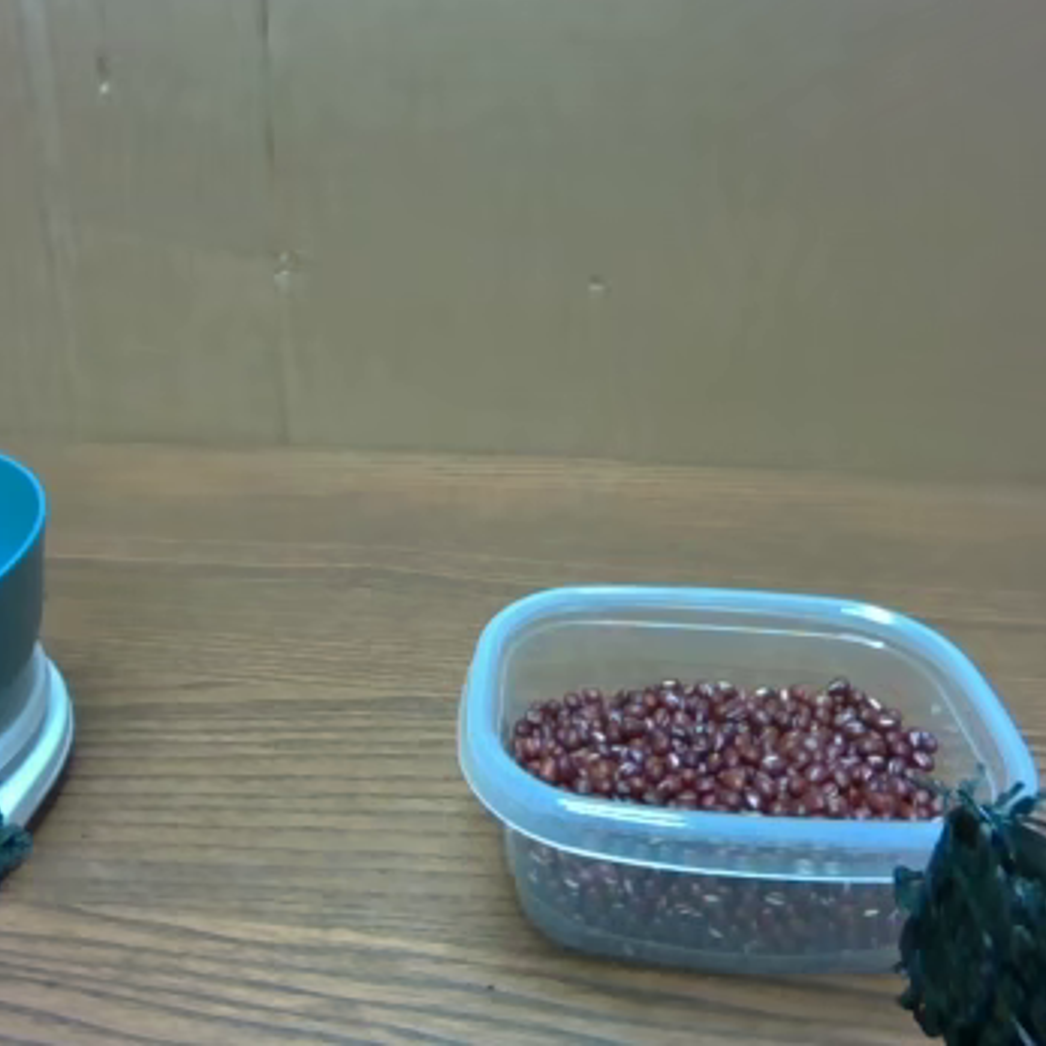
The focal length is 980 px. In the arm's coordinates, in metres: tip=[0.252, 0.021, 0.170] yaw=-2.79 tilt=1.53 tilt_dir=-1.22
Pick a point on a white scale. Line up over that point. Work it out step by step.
White scale: pixel (19, 752)
Spot straight below the gripper: below the image
Error right in the image ≈ -0.152 m
Error up in the image ≈ 0.190 m
Image right, in the arm's axes = (cos(yaw), sin(yaw)) = (cos(-2.79), sin(-2.79)) = (-0.939, -0.344)
Image up, in the arm's axes = (-sin(yaw), cos(yaw)) = (0.344, -0.939)
Move = error right × image right + error up × image up = -0.152 × (-0.939, -0.344) + 0.190 × (0.344, -0.939) = (0.208, -0.126) m
Target = tip + move = (0.252, 0.021) + (0.208, -0.126) = (0.460, -0.105) m
Distance to move = √(0.208² + (-0.126)²) = 0.243 m
Lined up before the move (within 0.02 m)? 0.243 ≥ 0.02, so no
